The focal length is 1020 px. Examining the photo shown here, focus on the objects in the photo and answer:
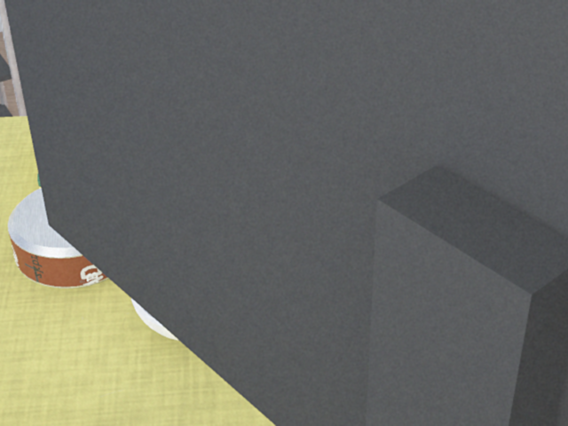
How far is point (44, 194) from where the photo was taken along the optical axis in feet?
1.88

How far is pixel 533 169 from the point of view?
27.7 centimetres

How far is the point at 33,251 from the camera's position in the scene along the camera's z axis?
66.8 centimetres

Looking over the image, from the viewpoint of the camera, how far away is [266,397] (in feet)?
1.52

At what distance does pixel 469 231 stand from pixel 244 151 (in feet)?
0.43

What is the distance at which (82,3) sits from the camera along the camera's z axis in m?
0.44

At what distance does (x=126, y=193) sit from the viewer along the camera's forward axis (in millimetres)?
488

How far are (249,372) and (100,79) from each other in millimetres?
148

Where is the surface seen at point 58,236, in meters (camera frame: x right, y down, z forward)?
(-0.149, 0.015, 0.674)

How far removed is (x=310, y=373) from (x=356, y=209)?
101 mm

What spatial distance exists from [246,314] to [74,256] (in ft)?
0.82

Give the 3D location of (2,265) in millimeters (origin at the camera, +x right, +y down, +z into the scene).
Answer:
(-194, 36, 706)

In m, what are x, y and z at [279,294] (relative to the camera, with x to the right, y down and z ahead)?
(-0.002, 0.033, 0.415)

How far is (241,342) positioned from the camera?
46.0 cm

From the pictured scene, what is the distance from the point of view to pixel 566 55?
253 mm

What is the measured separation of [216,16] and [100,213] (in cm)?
18.6

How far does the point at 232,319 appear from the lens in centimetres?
45.7

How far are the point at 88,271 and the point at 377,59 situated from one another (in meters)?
0.41
